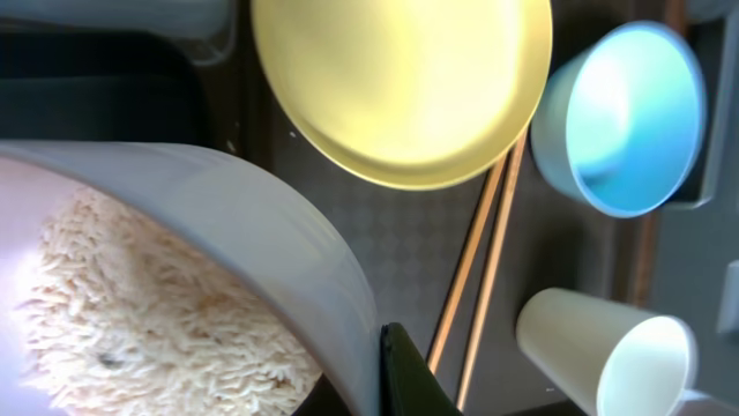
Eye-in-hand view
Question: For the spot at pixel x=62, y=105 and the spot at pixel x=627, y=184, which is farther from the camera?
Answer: the spot at pixel x=627, y=184

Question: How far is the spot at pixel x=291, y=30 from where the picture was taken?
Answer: 206 mm

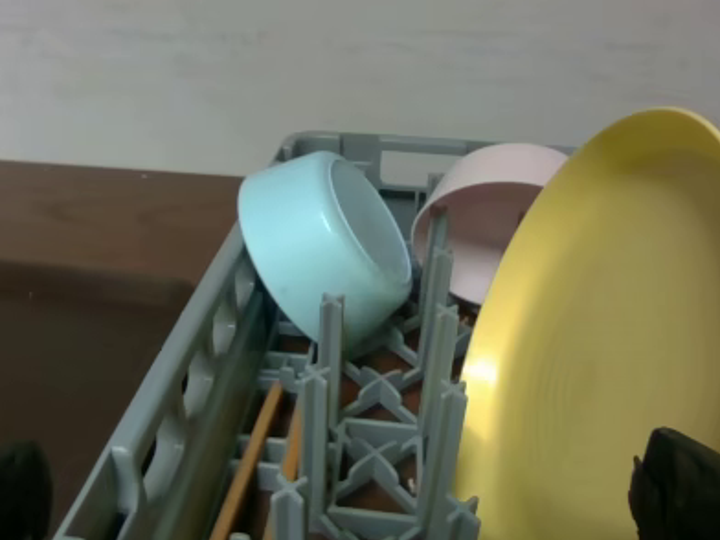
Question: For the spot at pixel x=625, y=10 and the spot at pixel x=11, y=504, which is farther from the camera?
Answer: the spot at pixel x=625, y=10

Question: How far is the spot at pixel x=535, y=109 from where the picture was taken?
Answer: 566 mm

